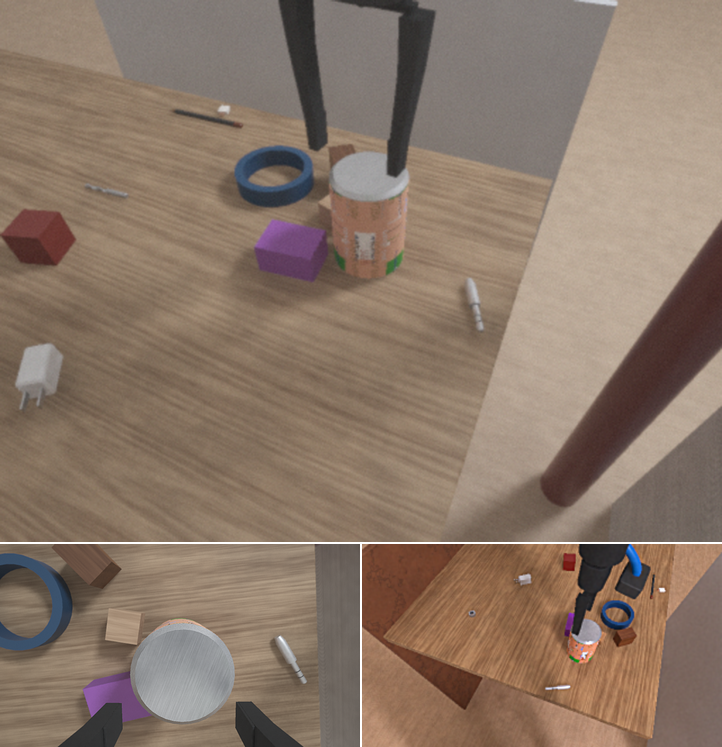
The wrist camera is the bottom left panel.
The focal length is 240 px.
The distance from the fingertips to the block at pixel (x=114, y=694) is 120 mm.
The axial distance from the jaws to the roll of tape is 108 mm.
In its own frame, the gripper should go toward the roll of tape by 120 mm to the left and 74 mm up.
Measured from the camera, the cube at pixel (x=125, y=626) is 241 mm away.
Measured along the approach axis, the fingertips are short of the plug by 124 mm.
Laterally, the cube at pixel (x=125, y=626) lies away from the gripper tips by 53 mm to the left.
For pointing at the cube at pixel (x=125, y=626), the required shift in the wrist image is up.
